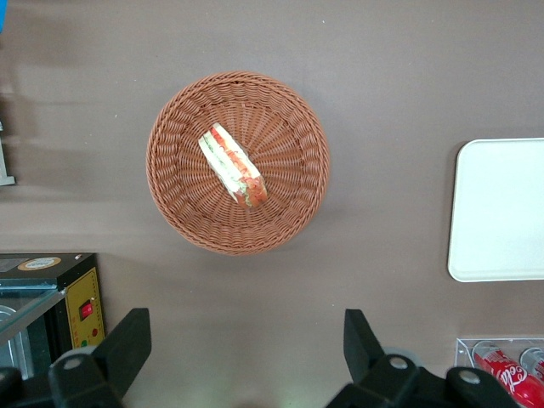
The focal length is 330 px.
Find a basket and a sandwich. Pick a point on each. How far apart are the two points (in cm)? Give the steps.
Basket: at (293, 200), depth ~ 57.7 cm
Sandwich: at (232, 166), depth ~ 47.7 cm
Gap in the image plane ~ 10.5 cm
Depth gap = 57.7 - 47.7 = 10.0 cm
Straight-line distance = sqrt(gap in the image plane**2 + depth gap**2) = sqrt(10.5**2 + 10.0**2) = 14.5 cm
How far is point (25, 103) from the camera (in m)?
0.56
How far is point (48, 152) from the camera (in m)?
0.57
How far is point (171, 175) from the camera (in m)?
0.56
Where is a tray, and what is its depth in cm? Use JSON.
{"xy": [501, 212], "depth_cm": 60.1}
